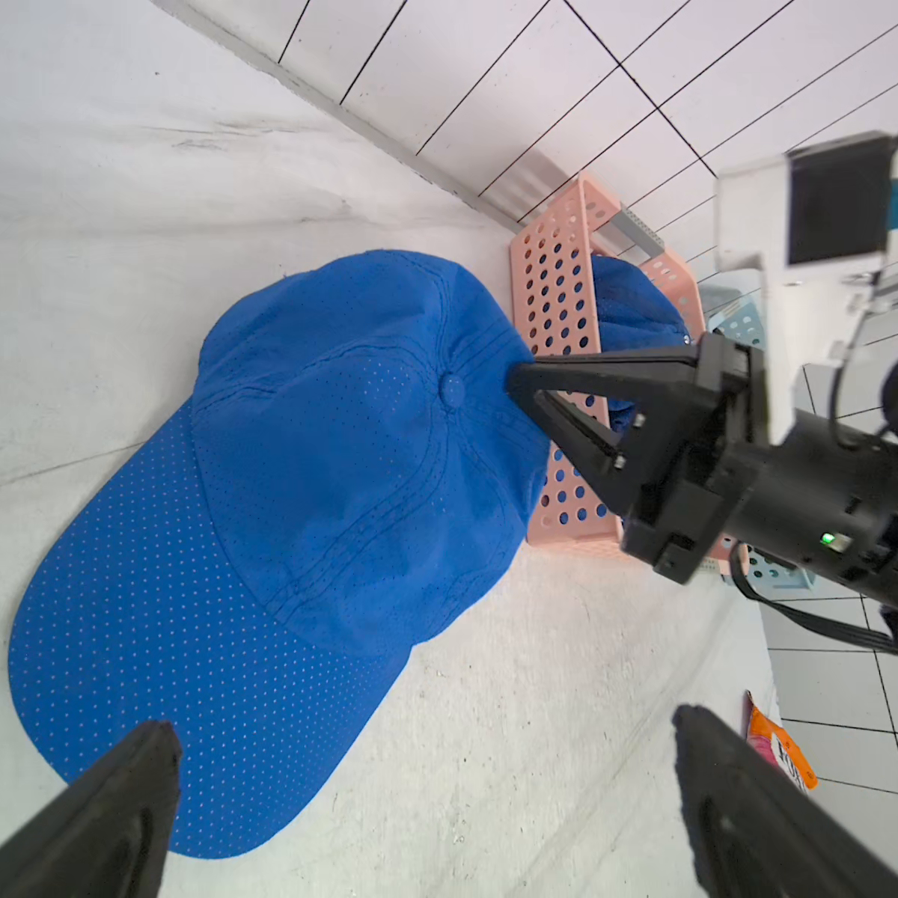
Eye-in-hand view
Suppose the lens faces north horizontally: is the blue baseball cap at x=200, y=634 more to the west or east of the image centre?
A) west
B) east
A
When listing objects in order starting from the image's right edge, does the blue baseball cap at x=200, y=634 come before or after the gripper?
A) after
B) before
A
